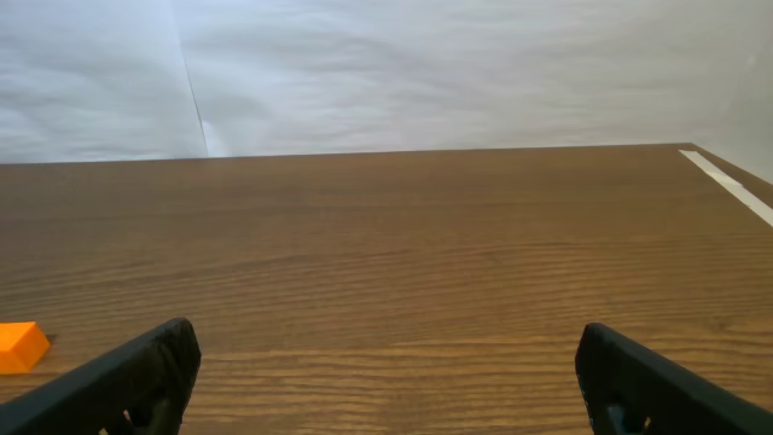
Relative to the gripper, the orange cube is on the left.
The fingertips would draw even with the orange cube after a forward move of 10.5 centimeters.
